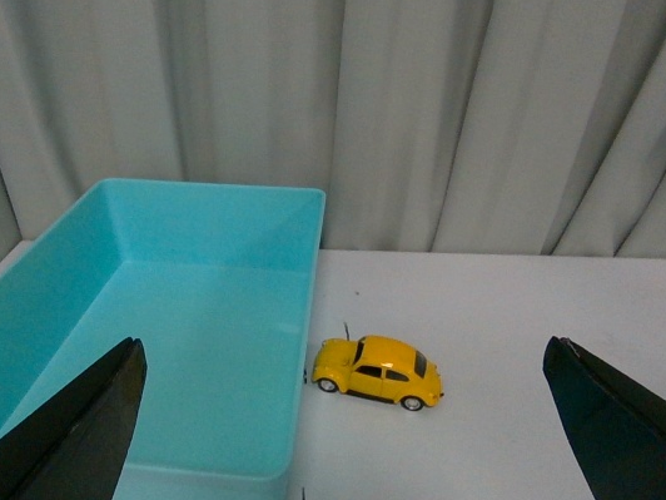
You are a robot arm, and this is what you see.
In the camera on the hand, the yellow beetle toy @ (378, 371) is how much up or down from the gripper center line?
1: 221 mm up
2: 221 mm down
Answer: 2: 221 mm down
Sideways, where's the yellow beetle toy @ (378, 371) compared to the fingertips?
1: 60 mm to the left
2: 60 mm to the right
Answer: 2: 60 mm to the right
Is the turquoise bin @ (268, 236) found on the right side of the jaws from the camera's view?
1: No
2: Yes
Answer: 1: No
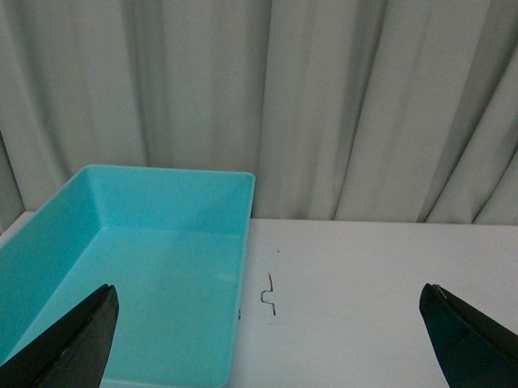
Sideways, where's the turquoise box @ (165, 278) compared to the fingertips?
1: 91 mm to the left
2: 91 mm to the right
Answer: 1: 91 mm to the left
